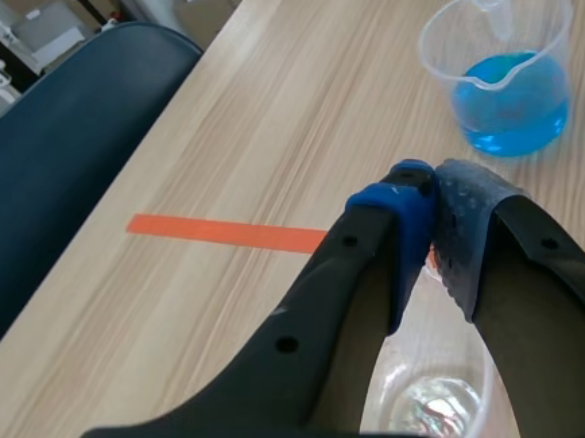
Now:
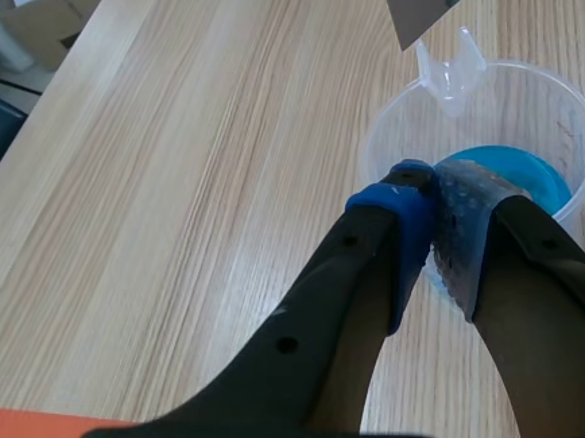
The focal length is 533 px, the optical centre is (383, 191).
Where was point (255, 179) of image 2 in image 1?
[357, 87]
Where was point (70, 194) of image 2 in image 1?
[231, 99]
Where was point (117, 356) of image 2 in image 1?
[254, 190]
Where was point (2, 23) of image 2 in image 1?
[175, 15]
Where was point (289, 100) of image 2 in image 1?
[388, 36]
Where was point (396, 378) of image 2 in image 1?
hidden
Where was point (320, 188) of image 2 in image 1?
[401, 91]
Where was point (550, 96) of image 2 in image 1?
[549, 2]
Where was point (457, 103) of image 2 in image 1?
[491, 13]
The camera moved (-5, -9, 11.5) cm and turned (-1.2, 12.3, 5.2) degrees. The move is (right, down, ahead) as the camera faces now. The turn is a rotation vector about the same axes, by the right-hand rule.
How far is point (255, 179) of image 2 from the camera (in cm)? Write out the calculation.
In image 1: (357, 87)
Lens distortion: small
Corrected for the turn = (357, 87) rotated by (1.2, -12.3, -5.2) degrees = (229, 80)
Shift in y = 80 − 179 = -99 px
Pixels from centre = 80 − 191 = -111 px
Depth = (focal length × move down − pixels from centre × move ahead) / shift = (533 × (-9) − (-111) × 11.5) / (-99) = (-4797 − (-1276.5)) / (-99) = -3520.5 / (-99) = 35.6 cm
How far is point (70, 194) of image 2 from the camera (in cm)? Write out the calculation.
In image 1: (231, 99)
Lens distortion: small
Corrected for the turn = (231, 99) rotated by (1.2, -12.3, -5.2) degrees = (87, 99)
Shift in y = 99 − 194 = -95 px
Pixels from centre = 99 − 191 = -92 px
Depth = (focal length × move down − pixels from centre × move ahead) / shift = (533 × (-9) − (-92) × 11.5) / (-95) = (-4797 − (-1058)) / (-95) = -3739 / (-95) = 39.4 cm
